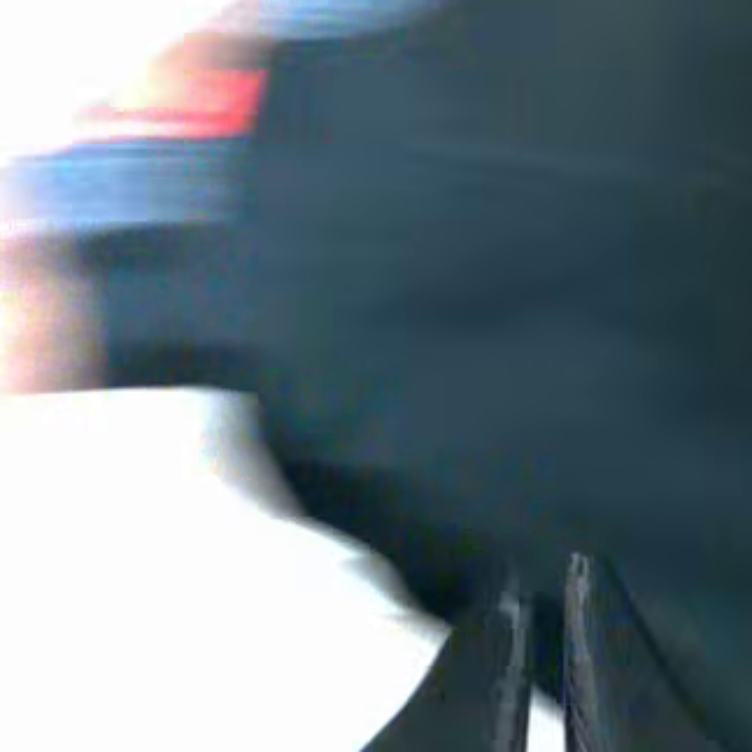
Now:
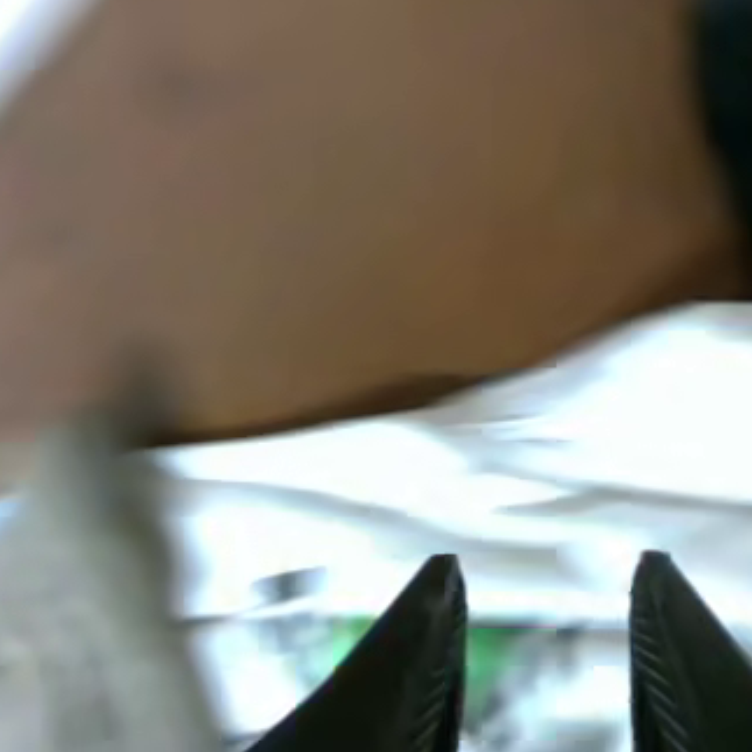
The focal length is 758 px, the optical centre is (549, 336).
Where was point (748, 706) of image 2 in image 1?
on the gripper
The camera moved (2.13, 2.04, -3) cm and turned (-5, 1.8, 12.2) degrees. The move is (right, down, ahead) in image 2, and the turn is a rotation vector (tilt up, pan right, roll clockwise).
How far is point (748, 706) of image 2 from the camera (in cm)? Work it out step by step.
Match in image 1: it moves with the camera, so can't triangulate
Estimated depth ≈ 6.0 cm
